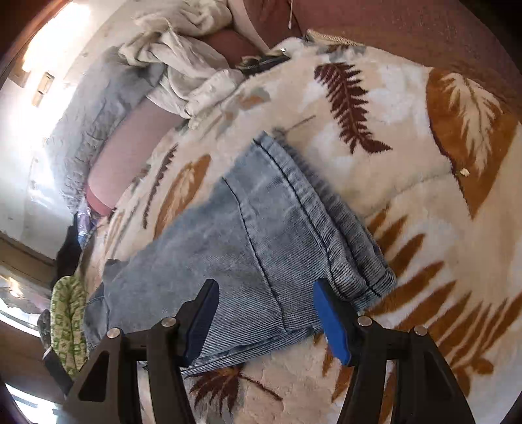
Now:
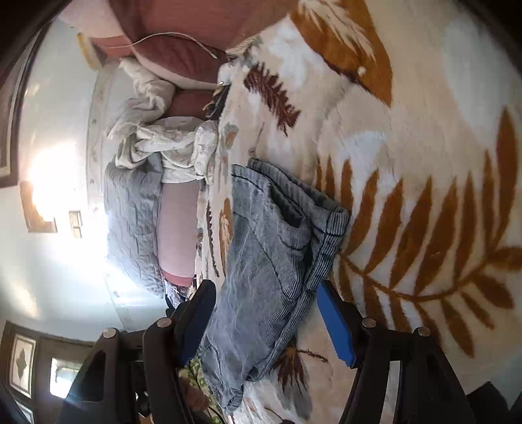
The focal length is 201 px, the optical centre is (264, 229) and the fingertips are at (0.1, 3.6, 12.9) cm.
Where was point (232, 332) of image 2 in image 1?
[141, 304]
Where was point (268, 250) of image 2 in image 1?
[266, 257]
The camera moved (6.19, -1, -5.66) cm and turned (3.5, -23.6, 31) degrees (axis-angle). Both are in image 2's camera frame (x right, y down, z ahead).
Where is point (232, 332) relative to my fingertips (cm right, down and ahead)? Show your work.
Same point in image 1: (141, 304)
Lens distortion: too large to triangulate
Depth by eye ≈ 29.3 cm
Right of the camera ≈ -5.3 cm
Down from the camera ≈ 16.6 cm
From the fingertips = (right, down, depth) - fingertips = (-5.3, 16.6, 29.3) - (0.1, 3.6, 12.9) = (-5.4, 13.0, 16.4) cm
Would closing now pinch that exact spot? no
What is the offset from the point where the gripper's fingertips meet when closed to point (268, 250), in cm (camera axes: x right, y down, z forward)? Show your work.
Same point in image 1: (266, 257)
Lens distortion: small
With the camera's turn undone = (266, 257) rotated by (-3.5, 23.6, -31) degrees = (371, 243)
Disparity in x = 371 - 268 = 103 px
Pixels from centre = 371 - 264 = 107 px
Depth = (focal length · move right - pixels from centre · move ahead) / disparity = (201 · 6.19 - 107 · (-5.66)) / 103 = (1244.19 - (-605.62)) / 103 = 1849.81 / 103 = 18.0 cm
Right of the camera = (x - centre x) · depth / focal length = (268 - 264) · 18.0 / 201 = 0.4 cm
Down from the camera = (y - centre y) · depth / focal length = (250 - 229) · 18.0 / 201 = 1.9 cm
From the fingertips = (right, down, depth) - fingertips = (0.4, 1.9, 18.0) - (0.1, 3.6, 12.9) = (0.3, -1.7, 5.1) cm
Would closing now pinch that exact spot? no
